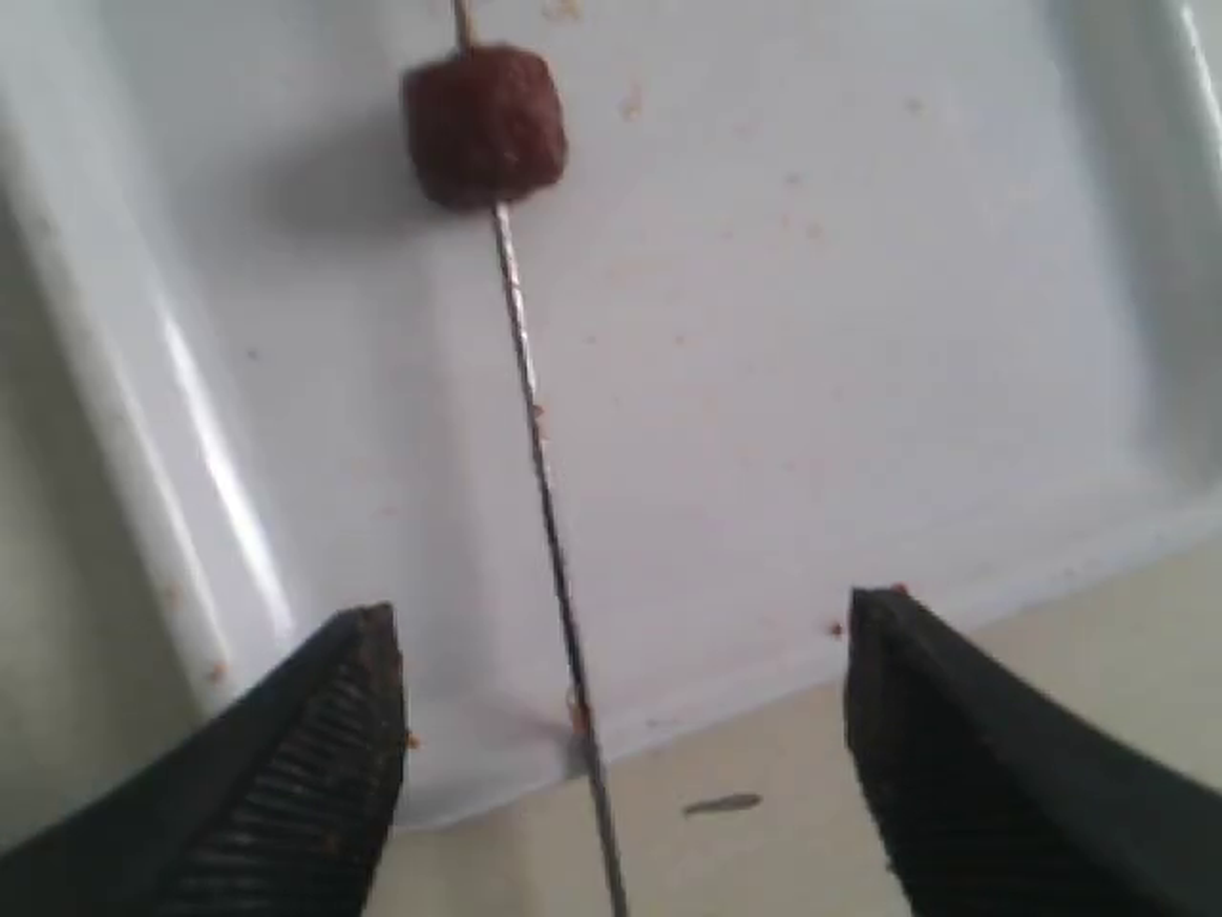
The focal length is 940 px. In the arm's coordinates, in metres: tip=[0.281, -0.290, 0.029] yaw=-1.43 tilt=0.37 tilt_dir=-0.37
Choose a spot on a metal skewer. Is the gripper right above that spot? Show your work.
Metal skewer: pixel (587, 736)
Spot straight below the gripper: (573, 595)
Gap right in the picture ~ 0.001 m
Gap up in the picture ~ -0.021 m
Picture right, in the arm's axes = (cos(yaw), sin(yaw)) = (cos(-1.43), sin(-1.43)) = (0.140, -0.990)
Picture up, in the arm's axes = (-sin(yaw), cos(yaw)) = (0.990, 0.140)
Move = gap right * picture right + gap up * picture up = 0.001 * (0.140, -0.990) + (-0.021) * (0.990, 0.140) = (-0.021, -0.004) m
Goal = tip + move = (0.281, -0.290) + (-0.021, -0.004) = (0.260, -0.294) m
Distance to move = sqrt((-0.021)**2 + (-0.004)**2) = 0.021 m
Lined up (within 0.02 m)? 0.021 >= 0.02, so no
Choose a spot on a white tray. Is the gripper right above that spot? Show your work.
White tray: pixel (871, 262)
Spot straight below the gripper: (573, 595)
Gap right in the picture ~ 0.053 m
Gap up in the picture ~ 0.058 m
Picture right, in the arm's axes = (cos(yaw), sin(yaw)) = (cos(-1.43), sin(-1.43)) = (0.140, -0.990)
Picture up, in the arm's axes = (-sin(yaw), cos(yaw)) = (0.990, 0.140)
Move = gap right * picture right + gap up * picture up = 0.053 * (0.140, -0.990) + 0.058 * (0.990, 0.140) = (0.065, -0.044) m
Goal = tip + move = (0.281, -0.290) + (0.065, -0.044) = (0.346, -0.334) m
Distance to move = sqrt(0.065**2 + (-0.044)**2) = 0.078 m
Lined up (within 0.02 m)? 0.078 >= 0.02, so no
